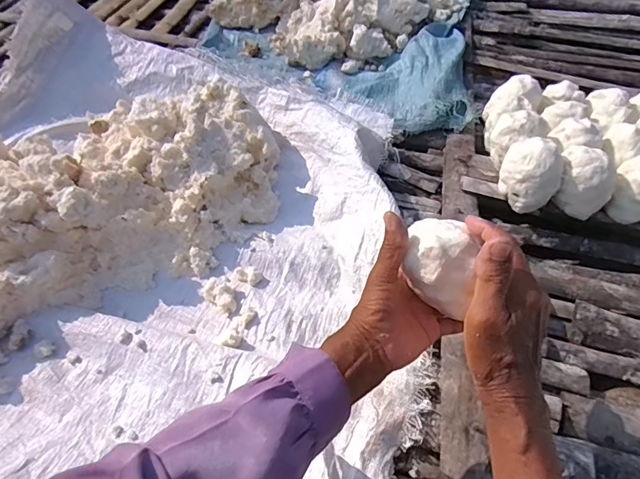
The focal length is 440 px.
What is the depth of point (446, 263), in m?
0.379
